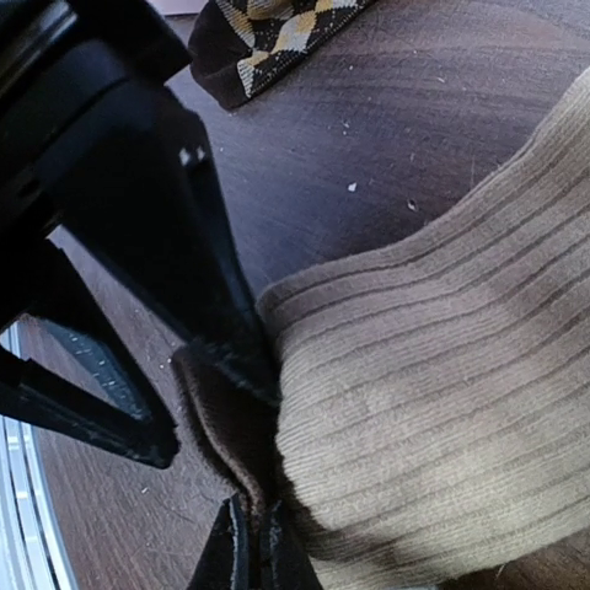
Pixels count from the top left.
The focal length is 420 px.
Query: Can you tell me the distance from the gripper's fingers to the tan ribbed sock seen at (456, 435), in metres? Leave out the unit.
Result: 0.052
